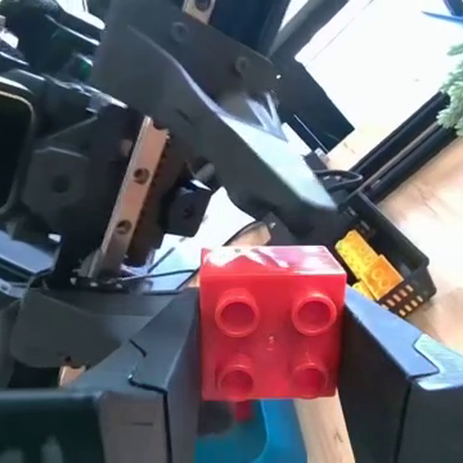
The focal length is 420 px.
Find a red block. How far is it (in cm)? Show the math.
Location: (273, 287)
Edge pixels: (271, 248), (274, 398)
Span in the image = sqrt((274 - 271)^2 + (398 - 248)^2) = 150 px
True span ≈ 3.5 cm
Distance = focal length * true span / span in the image = 420 * 3.5 / 150 = 9.8 cm
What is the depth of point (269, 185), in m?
0.091
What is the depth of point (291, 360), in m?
0.093
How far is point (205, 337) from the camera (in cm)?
9.3
